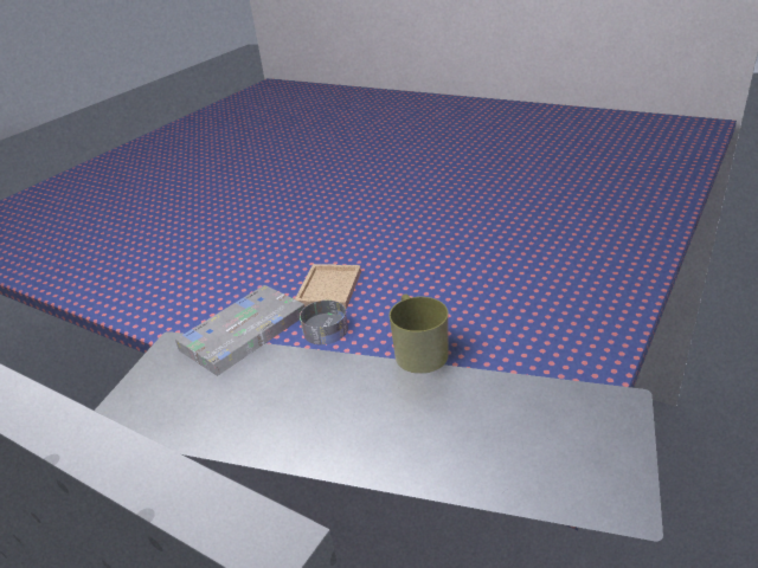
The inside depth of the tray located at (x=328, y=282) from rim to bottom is 0.8 cm.
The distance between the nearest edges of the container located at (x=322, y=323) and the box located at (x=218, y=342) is 1.7 cm.
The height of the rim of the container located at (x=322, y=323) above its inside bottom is 2.3 cm.
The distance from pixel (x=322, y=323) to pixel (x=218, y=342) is 15.0 cm.
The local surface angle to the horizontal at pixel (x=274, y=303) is 0 degrees.
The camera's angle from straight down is 56 degrees.
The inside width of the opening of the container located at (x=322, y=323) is 6.4 cm.
